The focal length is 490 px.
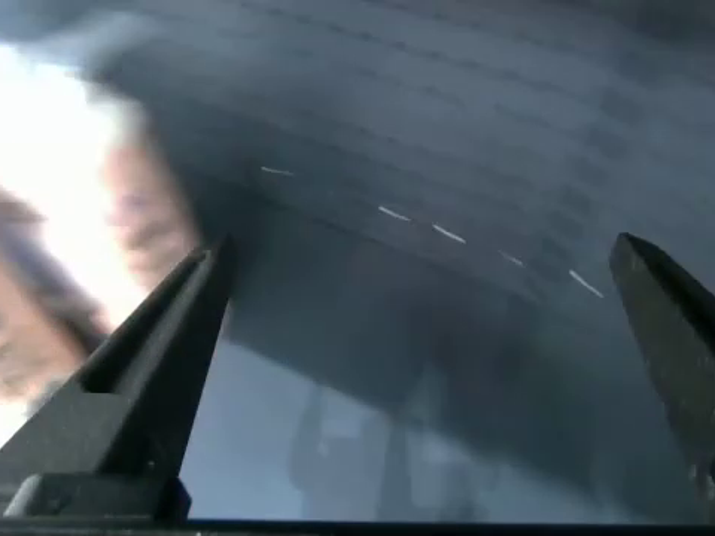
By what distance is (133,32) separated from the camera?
447 millimetres

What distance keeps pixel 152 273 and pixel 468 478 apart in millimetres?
257

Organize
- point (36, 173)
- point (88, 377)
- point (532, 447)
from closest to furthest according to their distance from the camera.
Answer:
point (88, 377)
point (36, 173)
point (532, 447)

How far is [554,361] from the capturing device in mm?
378

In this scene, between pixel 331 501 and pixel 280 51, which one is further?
pixel 280 51

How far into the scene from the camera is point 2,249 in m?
0.27

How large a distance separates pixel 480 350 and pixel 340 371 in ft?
0.37

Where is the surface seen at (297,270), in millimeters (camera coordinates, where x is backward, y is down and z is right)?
(-432, 2, -52)

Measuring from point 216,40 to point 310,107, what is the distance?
0.327ft

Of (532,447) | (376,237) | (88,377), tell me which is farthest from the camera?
(376,237)

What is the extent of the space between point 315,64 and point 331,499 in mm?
326

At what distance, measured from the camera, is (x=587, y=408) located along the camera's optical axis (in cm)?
35.2

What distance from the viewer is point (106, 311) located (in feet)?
1.12

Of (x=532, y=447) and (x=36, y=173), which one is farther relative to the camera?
(x=532, y=447)

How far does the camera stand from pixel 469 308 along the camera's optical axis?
408 millimetres

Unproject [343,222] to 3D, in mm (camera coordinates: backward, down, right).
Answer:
(-468, -44, -12)

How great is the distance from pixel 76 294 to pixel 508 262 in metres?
0.34

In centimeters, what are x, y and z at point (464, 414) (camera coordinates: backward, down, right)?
(-34.8, 10.8, 7.9)

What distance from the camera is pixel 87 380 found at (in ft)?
0.28

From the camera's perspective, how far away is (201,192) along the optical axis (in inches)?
19.23

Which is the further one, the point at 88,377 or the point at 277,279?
the point at 277,279

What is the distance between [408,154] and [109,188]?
226 mm

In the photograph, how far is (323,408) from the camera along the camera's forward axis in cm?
35.0
